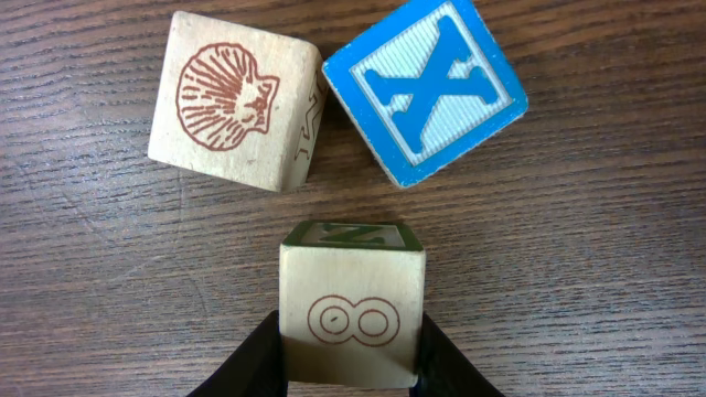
Query: What's the red-brown shell drawing located at [226, 95]'s width? Measure in inches.
Result: 0.8 in.
Query: What distance is the red-brown shell drawing located at [226, 95] from the camera at? Measure in inches.
Result: 2.8 in.
Query: How far is it from the circle located at [371, 320] over to the blue cube located at [425, 83]? Measure in inches.
Result: 2.0 in.
